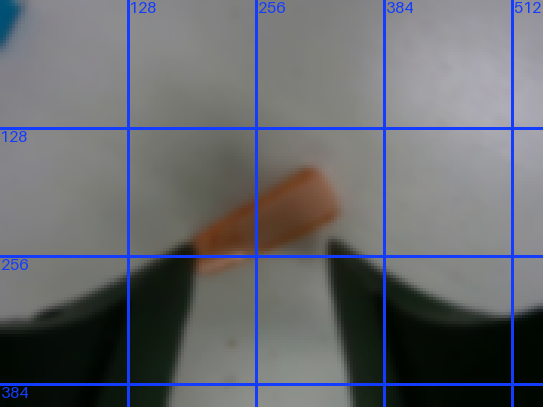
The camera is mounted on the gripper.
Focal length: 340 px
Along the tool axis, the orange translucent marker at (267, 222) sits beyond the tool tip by 0.015 meters.
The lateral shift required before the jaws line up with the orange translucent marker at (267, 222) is 0.003 meters to the right.
